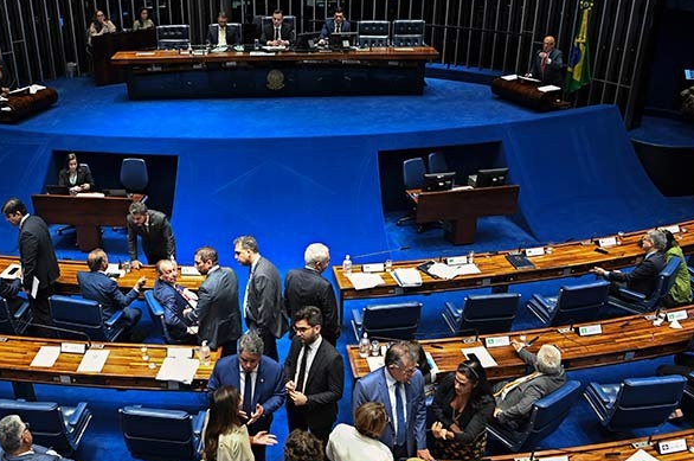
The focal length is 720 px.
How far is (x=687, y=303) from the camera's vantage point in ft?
26.0

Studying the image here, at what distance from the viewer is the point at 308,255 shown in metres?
5.97

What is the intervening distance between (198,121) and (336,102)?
8.92 feet

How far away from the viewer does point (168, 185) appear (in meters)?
11.0

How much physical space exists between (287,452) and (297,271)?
228 cm

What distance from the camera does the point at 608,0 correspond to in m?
13.6

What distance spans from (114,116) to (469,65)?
26.6 feet

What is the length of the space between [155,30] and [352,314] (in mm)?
9789

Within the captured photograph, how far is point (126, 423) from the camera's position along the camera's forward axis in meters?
5.19

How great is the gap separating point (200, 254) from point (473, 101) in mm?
8950

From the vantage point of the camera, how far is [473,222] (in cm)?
1041

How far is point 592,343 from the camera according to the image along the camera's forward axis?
685 centimetres

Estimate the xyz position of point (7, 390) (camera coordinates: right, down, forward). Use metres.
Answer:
(-3.42, 1.61, 7.02)

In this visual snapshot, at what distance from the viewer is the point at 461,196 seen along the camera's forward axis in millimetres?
10166

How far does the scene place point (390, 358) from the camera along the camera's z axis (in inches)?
186

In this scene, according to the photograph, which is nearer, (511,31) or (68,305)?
(68,305)

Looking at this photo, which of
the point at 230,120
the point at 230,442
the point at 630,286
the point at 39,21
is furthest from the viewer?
the point at 39,21

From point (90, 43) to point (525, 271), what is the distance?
10.2m

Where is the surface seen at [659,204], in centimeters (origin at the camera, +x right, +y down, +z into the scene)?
(492, -40, 1188)

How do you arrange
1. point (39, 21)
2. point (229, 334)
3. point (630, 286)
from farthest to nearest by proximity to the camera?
point (39, 21), point (630, 286), point (229, 334)

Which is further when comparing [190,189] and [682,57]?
[682,57]

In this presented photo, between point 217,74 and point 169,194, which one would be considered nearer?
point 169,194

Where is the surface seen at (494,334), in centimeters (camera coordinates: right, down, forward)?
(136, 97, 682)
